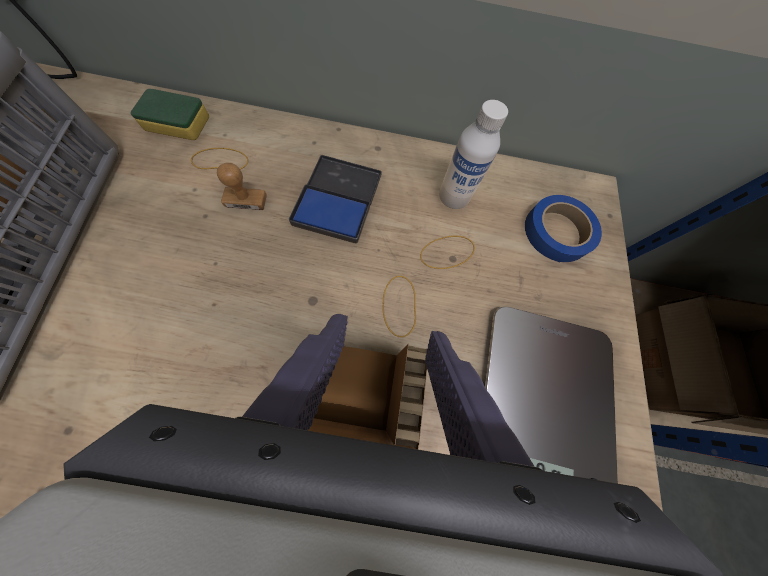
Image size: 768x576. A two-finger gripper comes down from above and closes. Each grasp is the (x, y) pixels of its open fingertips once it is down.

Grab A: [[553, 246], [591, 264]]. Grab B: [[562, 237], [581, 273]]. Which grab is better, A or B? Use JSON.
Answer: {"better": "B", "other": "finger_hits_object"}

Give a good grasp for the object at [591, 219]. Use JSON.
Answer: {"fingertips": [[570, 241], [590, 259]]}

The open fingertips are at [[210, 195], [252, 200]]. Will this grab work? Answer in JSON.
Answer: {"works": false, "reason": "slips"}

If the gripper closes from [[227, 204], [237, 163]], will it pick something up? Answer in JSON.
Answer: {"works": true}

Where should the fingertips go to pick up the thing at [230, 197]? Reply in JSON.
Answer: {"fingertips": [[216, 179], [257, 183]]}

